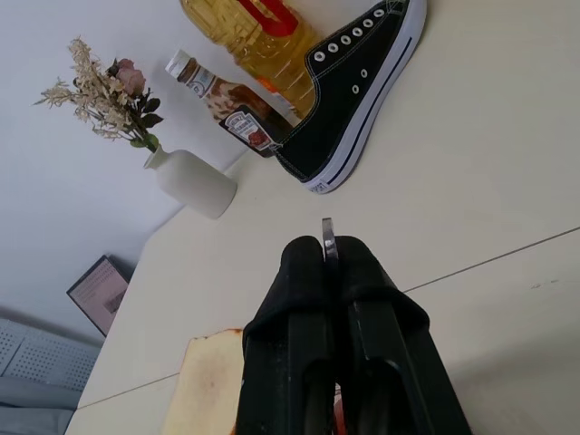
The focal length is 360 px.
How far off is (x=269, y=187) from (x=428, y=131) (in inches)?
9.35

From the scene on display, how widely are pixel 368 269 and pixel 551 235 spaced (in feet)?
0.552

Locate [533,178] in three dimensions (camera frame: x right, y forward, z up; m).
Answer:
(0.148, 0.213, 0.023)

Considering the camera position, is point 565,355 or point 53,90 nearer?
point 565,355

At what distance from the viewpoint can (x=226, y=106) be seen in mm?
483

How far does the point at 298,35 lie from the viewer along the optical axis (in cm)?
42.6

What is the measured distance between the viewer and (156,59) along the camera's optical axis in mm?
551

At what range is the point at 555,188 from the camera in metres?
0.200

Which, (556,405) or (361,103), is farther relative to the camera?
(361,103)

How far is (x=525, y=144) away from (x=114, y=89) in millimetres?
471

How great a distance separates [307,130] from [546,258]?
225 mm

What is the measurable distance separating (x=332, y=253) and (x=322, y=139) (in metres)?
0.280

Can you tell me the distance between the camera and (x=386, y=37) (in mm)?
373

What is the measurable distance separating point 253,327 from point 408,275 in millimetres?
201

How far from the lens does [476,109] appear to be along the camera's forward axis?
27.8cm

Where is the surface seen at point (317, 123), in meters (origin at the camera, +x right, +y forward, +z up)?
(0.031, 0.349, 0.091)

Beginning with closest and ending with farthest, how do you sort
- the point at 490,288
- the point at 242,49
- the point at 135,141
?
the point at 490,288 → the point at 242,49 → the point at 135,141

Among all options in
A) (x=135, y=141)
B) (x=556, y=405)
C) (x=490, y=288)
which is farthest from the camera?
(x=135, y=141)

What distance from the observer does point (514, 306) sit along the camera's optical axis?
7.26 inches

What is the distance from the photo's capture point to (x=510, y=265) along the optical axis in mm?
196

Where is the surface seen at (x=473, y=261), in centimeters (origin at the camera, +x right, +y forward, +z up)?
(11.3, 21.4, -2.7)

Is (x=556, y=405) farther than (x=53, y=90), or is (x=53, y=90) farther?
(x=53, y=90)

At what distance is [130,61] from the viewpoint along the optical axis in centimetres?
52.8
